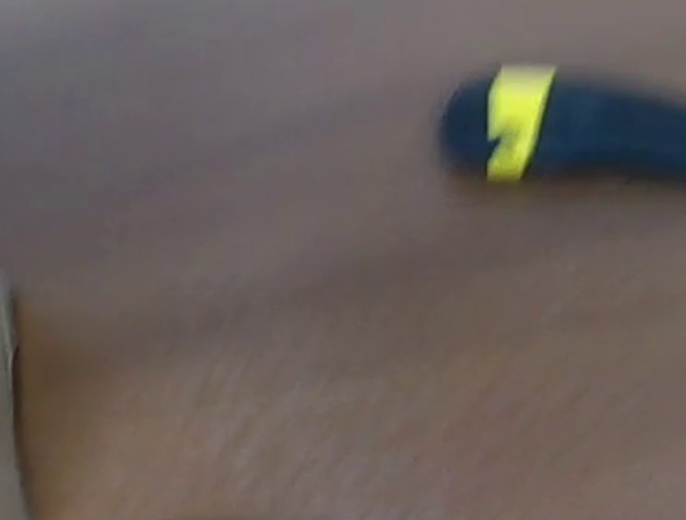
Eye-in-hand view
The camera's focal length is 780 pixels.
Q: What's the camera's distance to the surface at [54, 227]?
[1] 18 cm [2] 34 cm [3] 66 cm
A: 2
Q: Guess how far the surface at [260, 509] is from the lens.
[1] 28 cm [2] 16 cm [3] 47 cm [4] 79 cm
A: 1
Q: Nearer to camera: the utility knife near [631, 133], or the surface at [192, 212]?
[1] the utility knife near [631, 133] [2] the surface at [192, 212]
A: 1
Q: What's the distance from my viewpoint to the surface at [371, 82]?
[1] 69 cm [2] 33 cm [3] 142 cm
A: 2
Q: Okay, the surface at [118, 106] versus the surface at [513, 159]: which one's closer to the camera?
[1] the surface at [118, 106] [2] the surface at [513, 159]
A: 2
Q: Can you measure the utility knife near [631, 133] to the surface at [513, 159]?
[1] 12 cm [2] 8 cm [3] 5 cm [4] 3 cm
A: 3
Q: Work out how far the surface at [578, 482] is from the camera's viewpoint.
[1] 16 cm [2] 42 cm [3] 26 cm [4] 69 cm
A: 3
